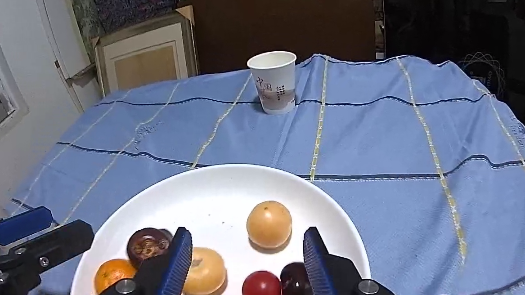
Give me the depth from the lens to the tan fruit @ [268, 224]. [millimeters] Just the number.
223
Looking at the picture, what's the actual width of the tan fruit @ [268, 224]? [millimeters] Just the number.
39
